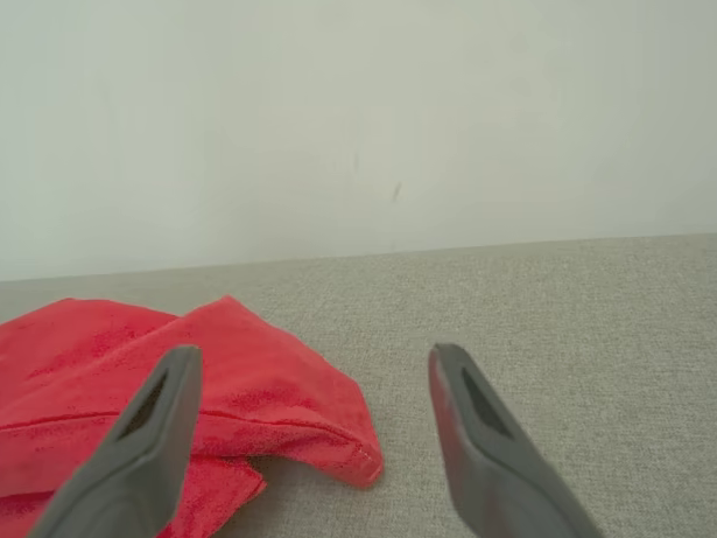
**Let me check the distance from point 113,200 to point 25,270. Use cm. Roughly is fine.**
16 centimeters

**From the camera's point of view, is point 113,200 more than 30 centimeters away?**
Yep

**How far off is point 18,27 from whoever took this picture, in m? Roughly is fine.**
0.52 meters

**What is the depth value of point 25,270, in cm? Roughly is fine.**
64 centimeters

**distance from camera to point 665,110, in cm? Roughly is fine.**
46 centimeters

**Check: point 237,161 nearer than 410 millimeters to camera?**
Nope

